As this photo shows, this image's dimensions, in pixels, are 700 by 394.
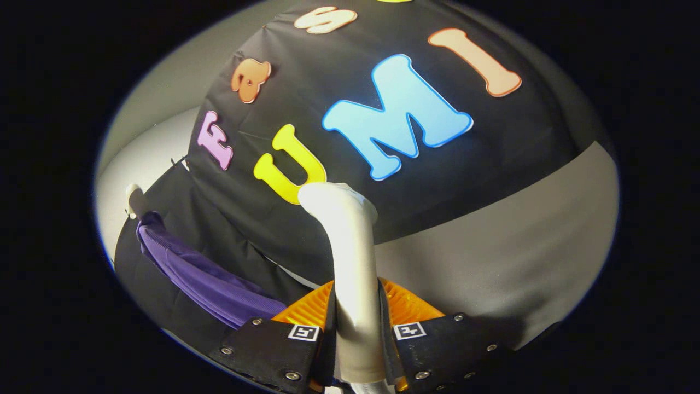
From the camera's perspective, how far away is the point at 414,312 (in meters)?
0.080

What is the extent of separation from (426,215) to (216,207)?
3.782 feet

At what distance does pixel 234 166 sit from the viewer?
28.47 inches

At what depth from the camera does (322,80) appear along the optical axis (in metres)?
0.407

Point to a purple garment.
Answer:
[202,276]

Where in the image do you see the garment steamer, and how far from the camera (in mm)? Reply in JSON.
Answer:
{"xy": [350, 257], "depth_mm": 116}

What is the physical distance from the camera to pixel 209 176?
31.19 inches

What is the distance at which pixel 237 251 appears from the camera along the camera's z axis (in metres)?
0.885

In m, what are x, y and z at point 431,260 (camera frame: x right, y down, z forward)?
(0.112, 0.095, 0.238)

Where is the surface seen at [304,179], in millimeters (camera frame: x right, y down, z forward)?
(-195, -109, 661)

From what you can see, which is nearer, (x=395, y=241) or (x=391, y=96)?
(x=395, y=241)

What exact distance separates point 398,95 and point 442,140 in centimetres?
18.4

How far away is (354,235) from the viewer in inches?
4.93

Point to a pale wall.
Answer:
(158, 109)

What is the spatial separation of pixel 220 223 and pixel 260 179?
1.692ft

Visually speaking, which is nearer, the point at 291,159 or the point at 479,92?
the point at 479,92

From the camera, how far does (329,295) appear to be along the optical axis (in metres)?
0.106

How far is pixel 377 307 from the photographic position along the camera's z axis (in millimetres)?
96

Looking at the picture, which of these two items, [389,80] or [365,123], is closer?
[389,80]

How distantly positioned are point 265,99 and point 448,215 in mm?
816
